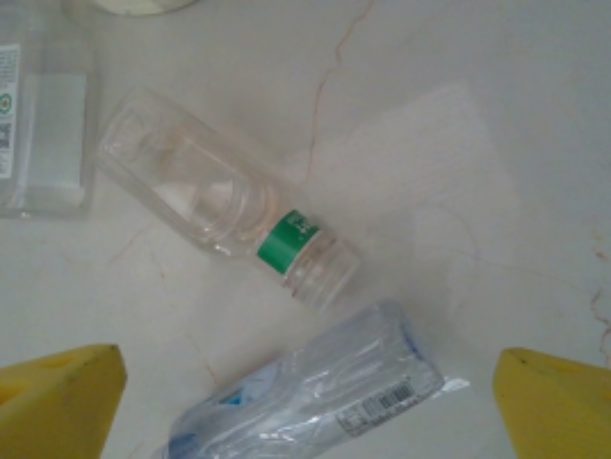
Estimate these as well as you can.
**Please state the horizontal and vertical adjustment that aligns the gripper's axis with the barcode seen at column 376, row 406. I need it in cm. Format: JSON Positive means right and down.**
{"right_cm": 3.4, "down_cm": 8.6}

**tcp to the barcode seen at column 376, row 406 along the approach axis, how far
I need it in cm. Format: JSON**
{"answer_cm": 5.5}

